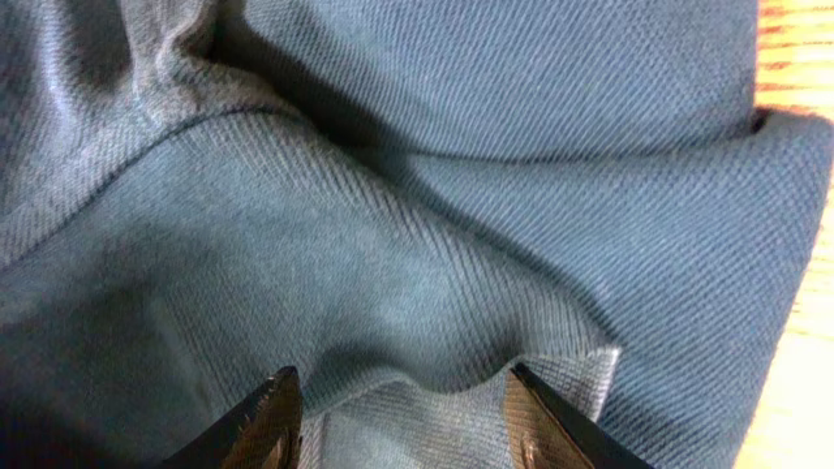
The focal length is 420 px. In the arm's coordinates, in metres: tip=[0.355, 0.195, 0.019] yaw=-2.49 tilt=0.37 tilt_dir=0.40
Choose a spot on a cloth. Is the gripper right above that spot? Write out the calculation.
Cloth: pixel (398, 196)
Spot straight below the gripper: (412, 388)
Error right in the picture ≈ -0.005 m
Error up in the picture ≈ 0.043 m
Picture right, in the arm's axes = (cos(yaw), sin(yaw)) = (cos(-2.49), sin(-2.49)) = (-0.795, -0.606)
Picture up, in the arm's axes = (-sin(yaw), cos(yaw)) = (0.606, -0.795)
Move = error right × picture right + error up × picture up = -0.005 × (-0.795, -0.606) + 0.043 × (0.606, -0.795) = (0.030, -0.031) m
New position = tip + move = (0.355, 0.195) + (0.030, -0.031) = (0.385, 0.164) m
Distance to move = √(0.030² + (-0.031)²) = 0.043 m
Lined up (within 0.02 m)? 0.043 ≥ 0.02, so no
